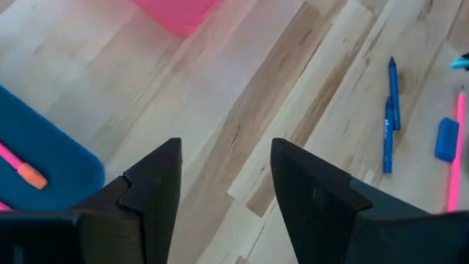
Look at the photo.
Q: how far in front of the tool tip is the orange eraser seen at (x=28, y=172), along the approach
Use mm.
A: roughly 114 mm
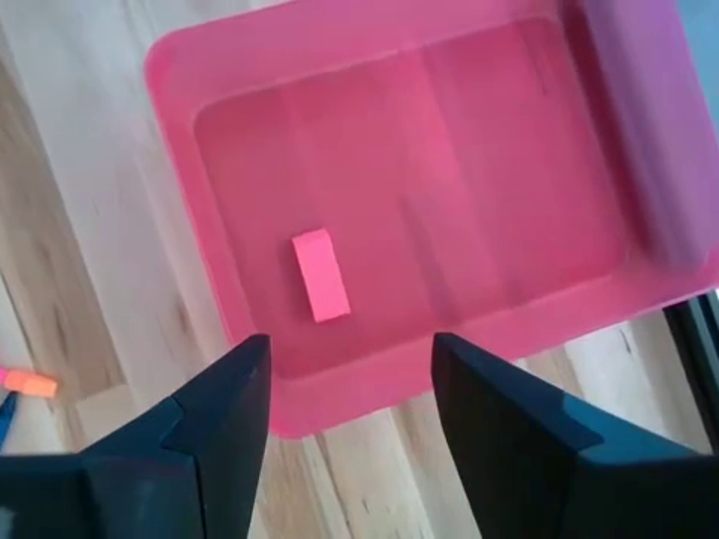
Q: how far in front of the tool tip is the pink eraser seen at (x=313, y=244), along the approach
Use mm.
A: roughly 167 mm
